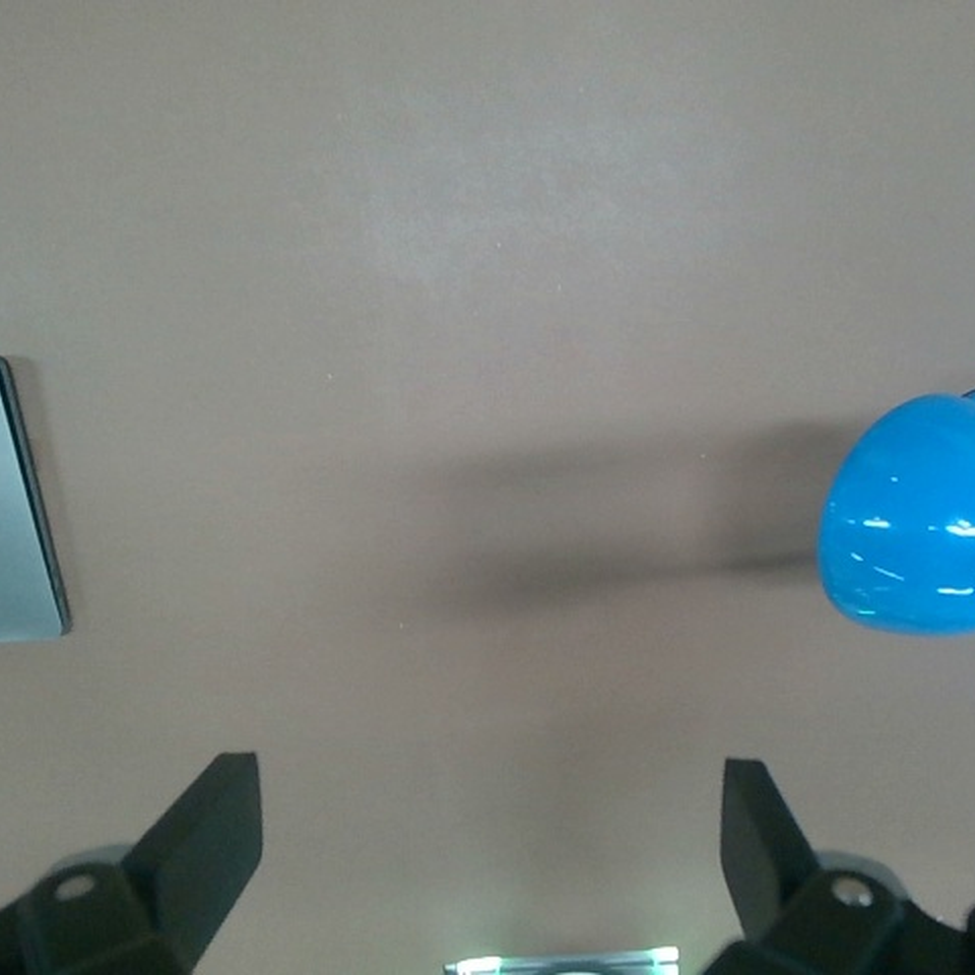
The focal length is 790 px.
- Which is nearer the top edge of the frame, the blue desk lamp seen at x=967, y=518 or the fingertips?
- The blue desk lamp seen at x=967, y=518 is nearer the top of the frame than the fingertips.
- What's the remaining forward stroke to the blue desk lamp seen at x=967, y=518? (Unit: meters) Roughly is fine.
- 0.15 m more.
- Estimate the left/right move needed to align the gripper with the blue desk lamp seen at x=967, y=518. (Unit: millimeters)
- That's 179 mm right.
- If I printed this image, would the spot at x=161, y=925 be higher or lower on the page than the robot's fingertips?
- The spot at x=161, y=925 is lower in the image.
